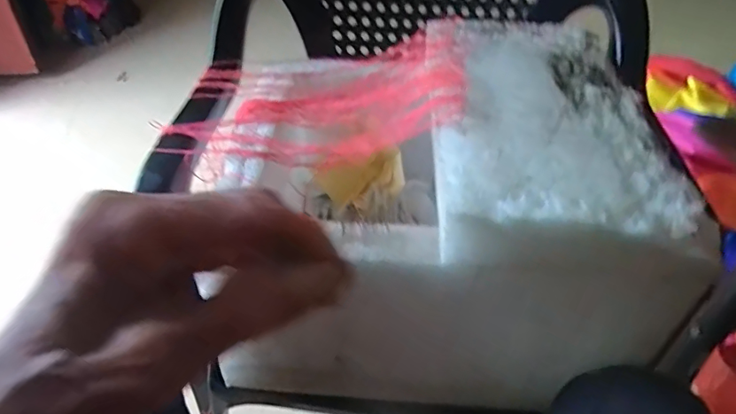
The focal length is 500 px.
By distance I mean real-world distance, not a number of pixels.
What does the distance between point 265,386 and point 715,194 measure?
875 millimetres

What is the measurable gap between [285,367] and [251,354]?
31 millimetres

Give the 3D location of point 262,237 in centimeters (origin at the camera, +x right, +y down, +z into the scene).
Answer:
(-3.1, 0.9, 14.6)

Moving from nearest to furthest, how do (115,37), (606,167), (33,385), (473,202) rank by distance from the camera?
1. (33,385)
2. (473,202)
3. (606,167)
4. (115,37)

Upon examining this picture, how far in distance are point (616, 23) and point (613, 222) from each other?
32.3cm

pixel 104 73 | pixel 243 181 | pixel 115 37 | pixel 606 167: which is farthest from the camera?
pixel 115 37

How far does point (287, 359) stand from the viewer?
414mm

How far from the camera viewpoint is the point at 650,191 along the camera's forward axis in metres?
0.330

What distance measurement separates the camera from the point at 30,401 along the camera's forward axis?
122 mm

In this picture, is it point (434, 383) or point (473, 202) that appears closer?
point (473, 202)

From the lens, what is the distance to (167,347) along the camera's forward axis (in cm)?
12.6

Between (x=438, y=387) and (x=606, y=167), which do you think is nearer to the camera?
(x=606, y=167)

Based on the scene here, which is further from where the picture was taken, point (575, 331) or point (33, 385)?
point (575, 331)

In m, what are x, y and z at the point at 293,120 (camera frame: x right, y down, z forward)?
(-0.070, -0.080, 0.459)

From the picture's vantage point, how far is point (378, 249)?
34.1 cm

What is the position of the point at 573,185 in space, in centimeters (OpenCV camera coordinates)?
(12.6, -1.3, 32.2)

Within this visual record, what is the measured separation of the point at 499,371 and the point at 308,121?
268 mm

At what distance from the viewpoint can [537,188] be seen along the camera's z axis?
1.053 feet

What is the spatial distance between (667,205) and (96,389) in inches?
12.80

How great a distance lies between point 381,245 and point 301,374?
160 millimetres

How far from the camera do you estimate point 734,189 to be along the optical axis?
0.918 meters

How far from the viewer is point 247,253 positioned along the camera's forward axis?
0.145 m

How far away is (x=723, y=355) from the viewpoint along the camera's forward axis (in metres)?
0.631
